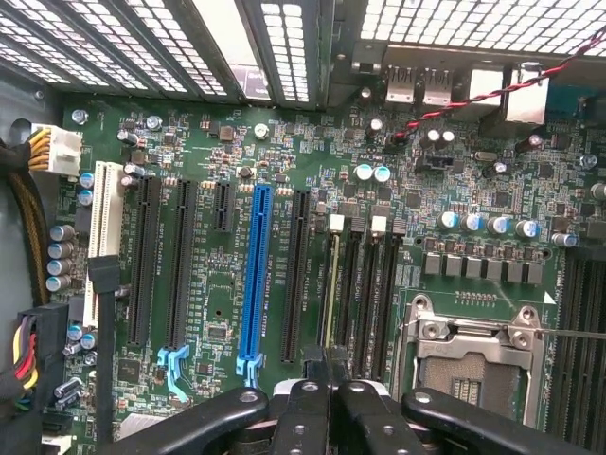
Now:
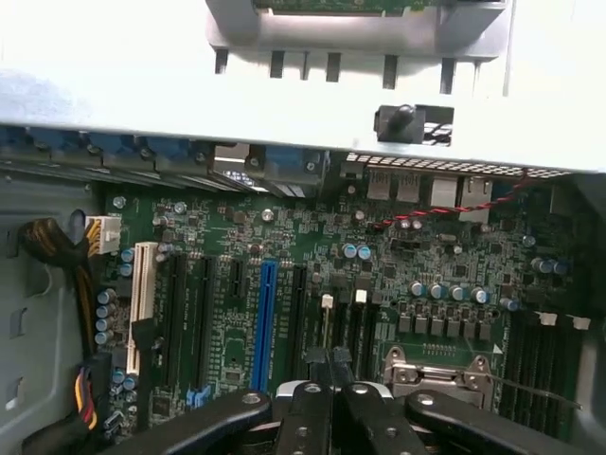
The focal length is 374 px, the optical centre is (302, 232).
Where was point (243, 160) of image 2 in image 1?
out of view
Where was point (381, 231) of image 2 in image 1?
[403, 148]
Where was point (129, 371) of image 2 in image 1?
[86, 323]
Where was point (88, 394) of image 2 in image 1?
[29, 347]
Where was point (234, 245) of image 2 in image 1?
[220, 168]
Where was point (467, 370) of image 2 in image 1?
[511, 324]
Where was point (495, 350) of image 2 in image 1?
[546, 299]
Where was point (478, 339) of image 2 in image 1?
[526, 284]
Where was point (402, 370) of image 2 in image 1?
[430, 323]
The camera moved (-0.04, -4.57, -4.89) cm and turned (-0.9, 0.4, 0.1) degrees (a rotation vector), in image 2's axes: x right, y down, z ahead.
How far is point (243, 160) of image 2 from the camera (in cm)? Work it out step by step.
Same point in image 1: out of view, so can't triangulate
Estimated depth ≈ 13.9 cm
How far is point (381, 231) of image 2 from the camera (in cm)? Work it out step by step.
Same point in image 1: (403, 148)
Lens distortion: small
Corrected for the turn = (403, 148) rotated by (0.9, -0.4, -0.1) degrees = (400, 142)
Shift in y = 142 - 231 = -89 px
Pixels from centre = 142 - 232 = -90 px
Depth = (focal length * move down - pixels from centre * move ahead) / shift = (374 * (-4.57) - (-90) * (-4.89)) / (-89) = (-1709.18 - 440.1) / (-89) = -2149.28 / (-89) = 24.1 cm
